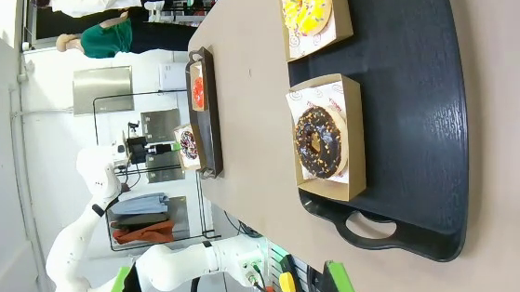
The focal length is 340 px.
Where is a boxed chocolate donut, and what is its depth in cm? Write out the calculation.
Position in the image: (325, 104)
Opposite edges: (322, 76), (331, 198)
Span in the image = √((331 − 322)² + (198 − 76)²) = 122 px
Physical span ≈ 14.8 cm
Distance from the camera = focal length × physical span ÷ span in the image = 340 × 14.8 ÷ 122 = 41.2 cm
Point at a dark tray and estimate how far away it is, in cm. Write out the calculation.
Position in the image: (206, 119)
Opposite edges: (197, 51), (210, 176)
Span in the image = √((210 − 197)² + (176 − 51)²) = 126 px
Physical span ≈ 40.4 cm
Distance from the camera = focal length × physical span ÷ span in the image = 340 × 40.4 ÷ 126 = 109.0 cm
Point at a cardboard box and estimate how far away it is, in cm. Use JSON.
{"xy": [339, 28], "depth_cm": 34.2}
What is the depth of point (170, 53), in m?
4.202
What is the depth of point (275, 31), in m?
0.538
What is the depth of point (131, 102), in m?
4.156
